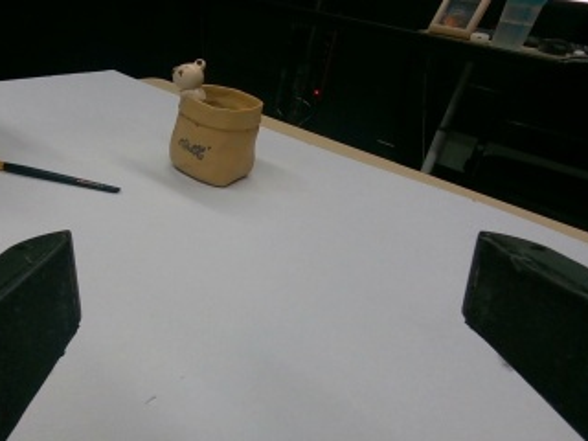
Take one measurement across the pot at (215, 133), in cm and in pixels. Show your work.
Real size ≈ 8.0 cm
Opposite edges: (174, 121), (259, 125)
Size in pixels = √((259 − 174)² + (125 − 121)²) = 85 px
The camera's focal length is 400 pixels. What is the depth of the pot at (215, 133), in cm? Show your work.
Depth = focal length × real size ÷ size in pixels = 400 × 8.0 ÷ 85 = 37.6 cm
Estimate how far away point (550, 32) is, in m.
1.44
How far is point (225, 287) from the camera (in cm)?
26.5
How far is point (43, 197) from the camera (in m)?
0.33
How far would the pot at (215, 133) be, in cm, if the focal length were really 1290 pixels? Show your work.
Depth = focal length × real size ÷ size in pixels = 1290 × 8.0 ÷ 85 = 121.4 cm
